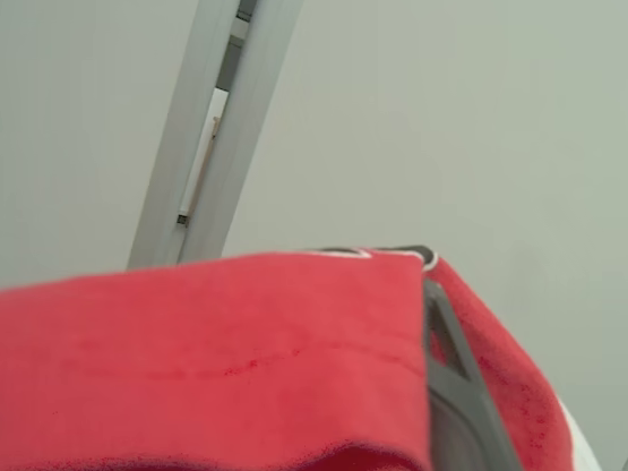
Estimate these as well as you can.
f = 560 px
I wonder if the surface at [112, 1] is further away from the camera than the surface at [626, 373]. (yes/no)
No
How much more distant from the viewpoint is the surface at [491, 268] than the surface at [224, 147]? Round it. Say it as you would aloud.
Eighteen centimetres
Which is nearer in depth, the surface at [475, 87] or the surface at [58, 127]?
The surface at [58, 127]
